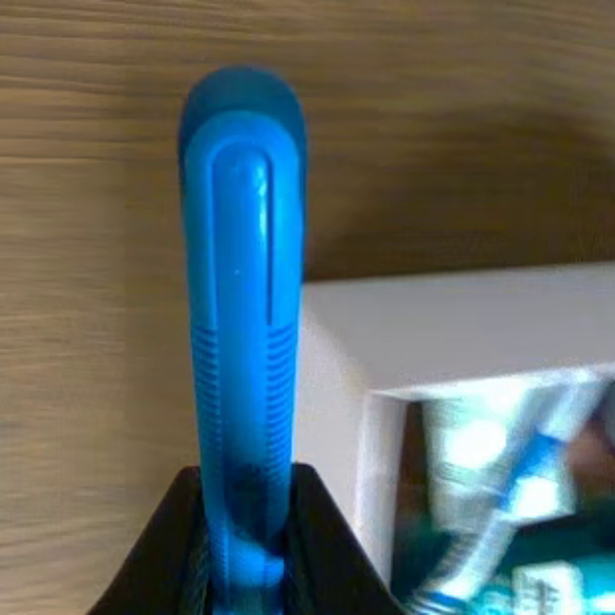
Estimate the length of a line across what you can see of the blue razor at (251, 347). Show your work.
Real span ≈ 1.1 cm
Edges: (193, 347), (296, 347)
Span in the image = 296 - 193 = 103 px
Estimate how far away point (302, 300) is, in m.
0.219
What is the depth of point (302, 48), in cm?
21.8
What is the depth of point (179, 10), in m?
0.207
